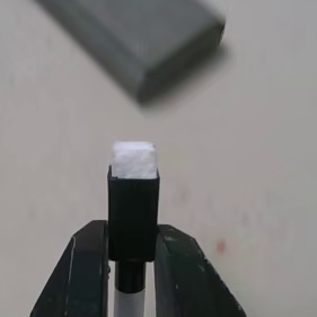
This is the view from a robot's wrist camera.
### I want to know how far the black-and-white pen at (134,162) is from the camera. [cm] Just the number.
11.7

### Which is at a greater distance from the camera, point (300,115) or point (36,231)?
point (300,115)

### Is it more than 10 centimetres from the camera to point (107,112)?
Yes

### Where along the depth axis is point (212,140), counting from the camera? [cm] Just the number.
22.8

